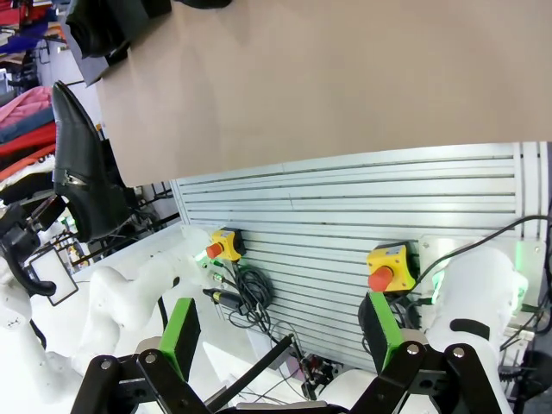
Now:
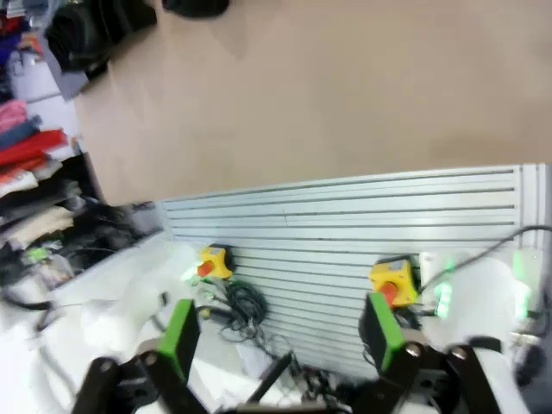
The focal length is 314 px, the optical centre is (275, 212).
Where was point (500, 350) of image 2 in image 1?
[488, 337]
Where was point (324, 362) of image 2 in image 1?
[327, 351]
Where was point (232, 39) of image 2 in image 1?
[237, 26]
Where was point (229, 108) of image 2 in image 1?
[235, 91]
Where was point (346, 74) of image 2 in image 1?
[338, 56]
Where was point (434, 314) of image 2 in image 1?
[431, 303]
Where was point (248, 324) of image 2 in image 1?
[255, 309]
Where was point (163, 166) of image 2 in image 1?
[176, 147]
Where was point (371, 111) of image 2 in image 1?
[362, 91]
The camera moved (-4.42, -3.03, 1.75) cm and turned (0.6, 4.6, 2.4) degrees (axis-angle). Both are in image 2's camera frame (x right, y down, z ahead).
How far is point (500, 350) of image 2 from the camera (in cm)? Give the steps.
Same point in image 1: (488, 337)
Lens distortion: too large to triangulate
Depth by eye: about 30.5 cm
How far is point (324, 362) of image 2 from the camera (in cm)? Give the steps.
Same point in image 1: (327, 351)
Lens distortion: too large to triangulate
Depth by eye: about 83.6 cm
